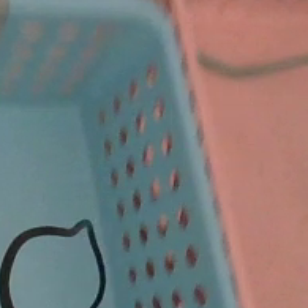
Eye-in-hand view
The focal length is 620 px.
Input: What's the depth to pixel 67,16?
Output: ~232 millimetres
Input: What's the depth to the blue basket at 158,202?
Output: ~254 millimetres
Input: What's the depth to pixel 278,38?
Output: ~380 millimetres
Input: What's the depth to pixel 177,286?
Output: ~243 millimetres
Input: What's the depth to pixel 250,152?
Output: ~346 millimetres
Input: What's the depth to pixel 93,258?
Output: ~286 millimetres
